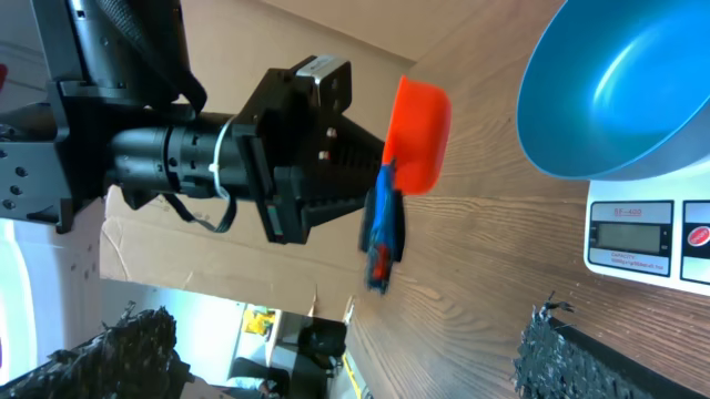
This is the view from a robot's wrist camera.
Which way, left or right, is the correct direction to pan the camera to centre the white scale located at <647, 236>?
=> right
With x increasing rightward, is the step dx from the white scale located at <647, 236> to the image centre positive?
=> no
